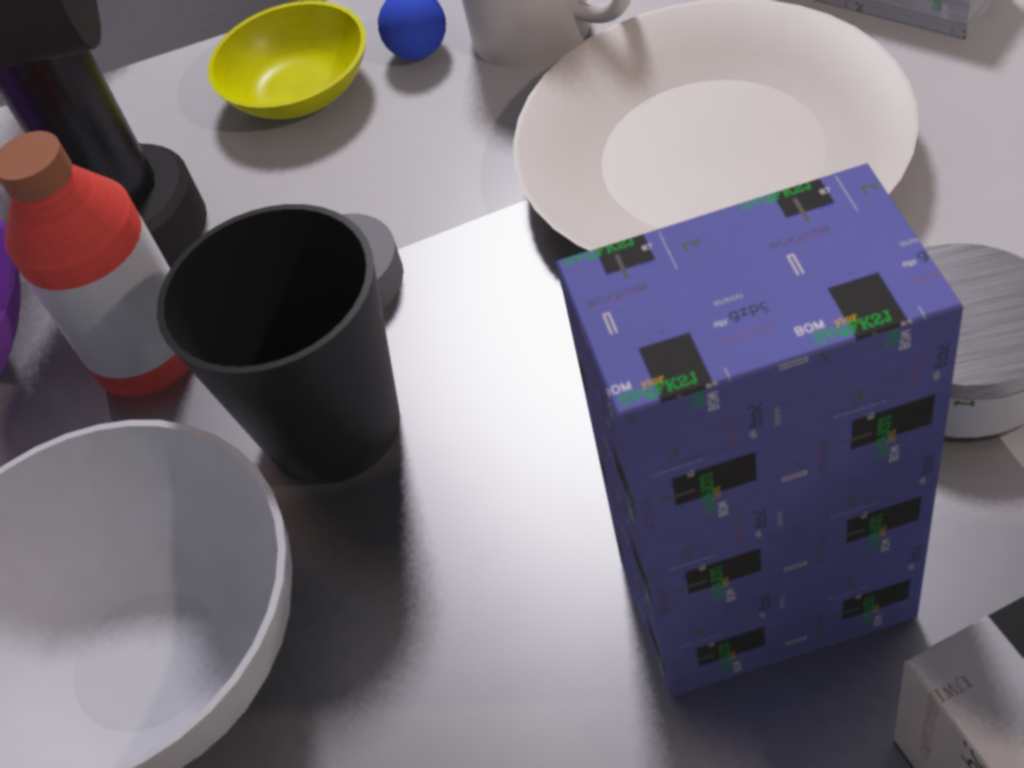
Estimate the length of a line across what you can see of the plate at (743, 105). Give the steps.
Real size ≈ 19.8 cm
Endpoints: (514, 149), (905, 75)
Size in pixels = √((905 − 514)² + (149 − 75)²) = 398 px
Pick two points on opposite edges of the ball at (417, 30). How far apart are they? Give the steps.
Real size ≈ 3.8 cm
Endpoints: (378, 30), (445, 30)
Size in pixels = 445 − 378 = 67 px
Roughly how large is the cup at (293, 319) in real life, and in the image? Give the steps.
Real size ≈ 12.2 cm
Endpoints: (212, 229), (396, 435)
Size in pixels = √((396 − 212)² + (435 − 229)²) = 276 px
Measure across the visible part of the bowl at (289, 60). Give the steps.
Real size ≈ 9.2 cm
Endpoints: (210, 83), (365, 39)
Size in pixels = √((365 − 210)² + (83 − 39)²) = 161 px
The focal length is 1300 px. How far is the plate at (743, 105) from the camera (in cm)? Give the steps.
Depth = focal length × real size ÷ size in pixels = 1300 × 19.8 ÷ 398 = 64.7 cm
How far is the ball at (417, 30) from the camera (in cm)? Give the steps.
Depth = focal length × real size ÷ size in pixels = 1300 × 3.8 ÷ 67 = 73.7 cm
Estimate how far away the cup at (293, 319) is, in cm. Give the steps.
Depth = focal length × real size ÷ size in pixels = 1300 × 12.2 ÷ 276 = 57.5 cm
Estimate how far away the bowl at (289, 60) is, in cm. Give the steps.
Depth = focal length × real size ÷ size in pixels = 1300 × 9.2 ÷ 161 = 74.3 cm
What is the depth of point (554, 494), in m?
0.563
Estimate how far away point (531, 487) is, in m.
0.567
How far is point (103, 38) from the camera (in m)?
2.470
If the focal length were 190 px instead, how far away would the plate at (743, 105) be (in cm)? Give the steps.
Depth = focal length × real size ÷ size in pixels = 190 × 19.8 ÷ 398 = 9.5 cm
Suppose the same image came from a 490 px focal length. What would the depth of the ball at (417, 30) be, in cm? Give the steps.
Depth = focal length × real size ÷ size in pixels = 490 × 3.8 ÷ 67 = 27.8 cm
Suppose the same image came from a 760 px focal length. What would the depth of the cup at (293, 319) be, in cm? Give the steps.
Depth = focal length × real size ÷ size in pixels = 760 × 12.2 ÷ 276 = 33.6 cm
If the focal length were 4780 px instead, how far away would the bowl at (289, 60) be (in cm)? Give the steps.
Depth = focal length × real size ÷ size in pixels = 4780 × 9.2 ÷ 161 = 273.1 cm
